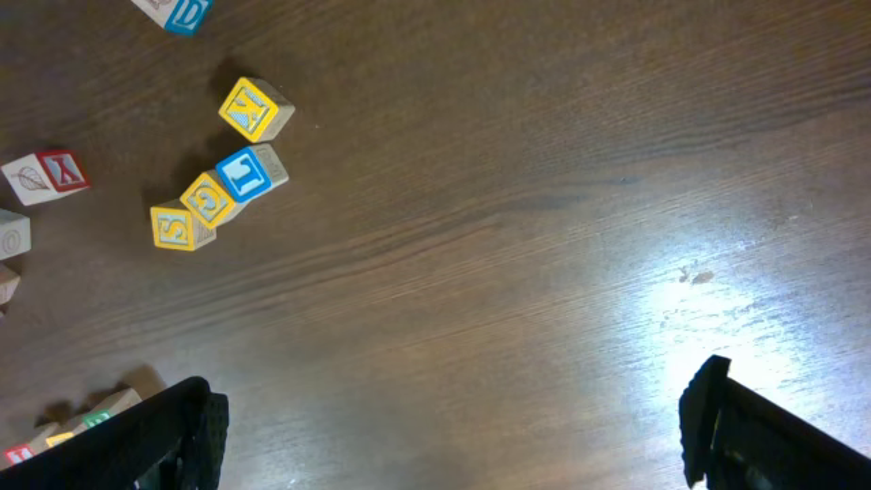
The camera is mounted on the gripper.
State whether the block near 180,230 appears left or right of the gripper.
left

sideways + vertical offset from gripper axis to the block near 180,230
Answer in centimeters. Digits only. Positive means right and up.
[-18.2, -5.2]

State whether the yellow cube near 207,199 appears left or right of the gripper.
left

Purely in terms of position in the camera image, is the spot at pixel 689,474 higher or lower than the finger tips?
lower

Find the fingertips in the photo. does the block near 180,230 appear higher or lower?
higher

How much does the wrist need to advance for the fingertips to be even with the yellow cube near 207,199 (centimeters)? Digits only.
21.9

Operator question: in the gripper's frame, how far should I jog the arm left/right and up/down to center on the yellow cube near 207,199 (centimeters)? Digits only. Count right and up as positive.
[-15.8, -2.8]

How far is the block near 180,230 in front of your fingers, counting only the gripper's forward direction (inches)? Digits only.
8.6

